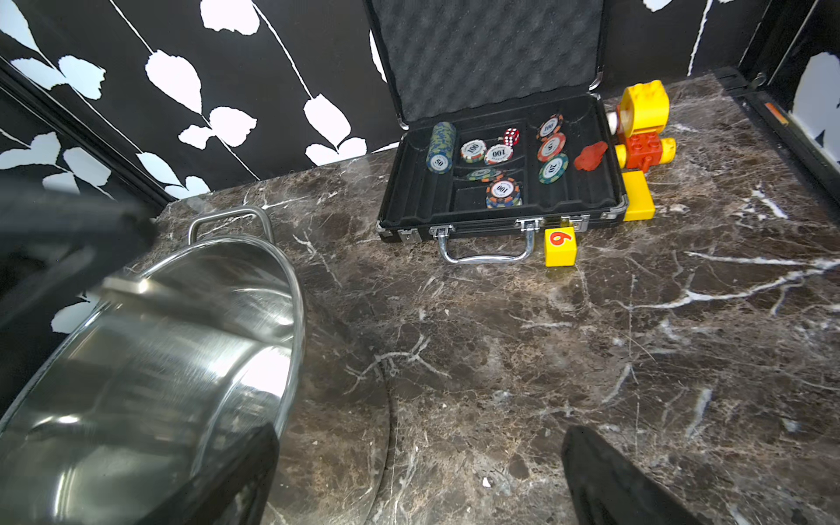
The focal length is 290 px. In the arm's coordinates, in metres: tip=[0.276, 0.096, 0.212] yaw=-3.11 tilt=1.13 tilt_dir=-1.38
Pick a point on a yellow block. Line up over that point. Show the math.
Yellow block: pixel (559, 248)
Going straight down, the gripper lands at: (493, 479)
Gap right in the picture ≈ 0.096 m
Gap up in the picture ≈ 0.176 m
Picture right, in the arm's axes = (cos(yaw), sin(yaw)) = (cos(-3.11), sin(-3.11)) = (-1.000, -0.032)
Picture up, in the arm's axes = (-sin(yaw), cos(yaw)) = (0.032, -1.000)
Move = gap right · picture right + gap up · picture up = 0.096 · (-1.000, -0.032) + 0.176 · (0.032, -1.000) = (-0.090, -0.179) m
Target = tip + move = (0.276, 0.096) + (-0.090, -0.179) = (0.186, -0.083) m
Distance to move = √((-0.090)² + (-0.179)²) = 0.200 m
Lined up before moving (within 0.02 m)? 0.200 ≥ 0.02, so no
